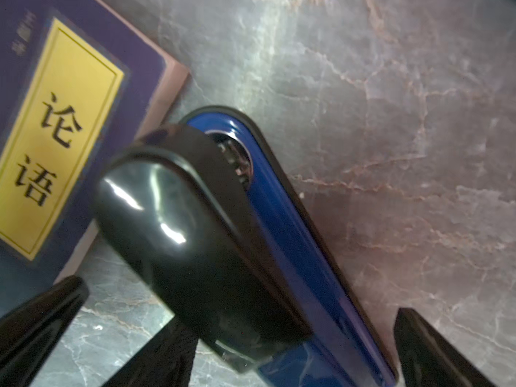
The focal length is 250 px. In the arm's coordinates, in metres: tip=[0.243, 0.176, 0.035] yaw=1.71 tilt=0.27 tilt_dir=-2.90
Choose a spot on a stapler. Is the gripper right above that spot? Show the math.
Stapler: pixel (182, 236)
Going straight down, the gripper lands at: (294, 326)
Offset right in the picture ~ -0.024 m
Offset up in the picture ~ 0.048 m
Picture right, in the arm's axes = (cos(yaw), sin(yaw)) = (cos(1.71), sin(1.71)) = (-0.139, 0.990)
Picture up, in the arm's axes = (-sin(yaw), cos(yaw)) = (-0.990, -0.139)
Move = offset right * picture right + offset up * picture up = -0.024 * (-0.139, 0.990) + 0.048 * (-0.990, -0.139) = (-0.044, -0.030) m
Goal = tip + move = (0.243, 0.176) + (-0.044, -0.030) = (0.199, 0.146) m
Length of the move = sqrt((-0.044)**2 + (-0.030)**2) = 0.053 m
Lined up (within 0.02 m)? 0.053 >= 0.02, so no
